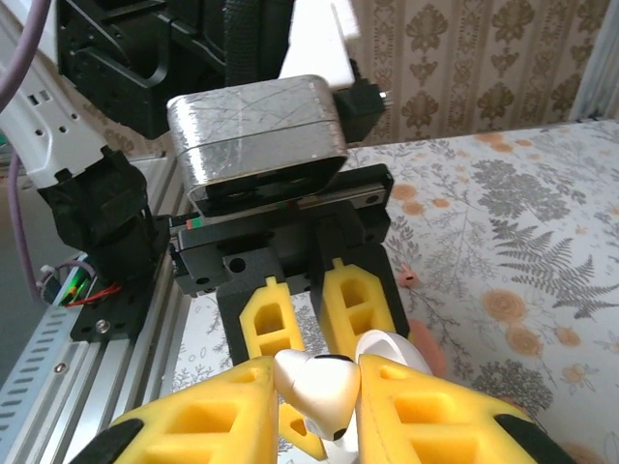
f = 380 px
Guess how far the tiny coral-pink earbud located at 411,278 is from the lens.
approx. 40.0 centimeters

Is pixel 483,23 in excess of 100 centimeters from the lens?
nope

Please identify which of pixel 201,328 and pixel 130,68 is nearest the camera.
pixel 130,68

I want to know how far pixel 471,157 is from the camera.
approx. 58.7 centimeters

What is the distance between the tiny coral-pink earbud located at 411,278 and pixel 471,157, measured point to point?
approx. 28.9 centimeters

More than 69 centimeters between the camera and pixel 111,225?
nope

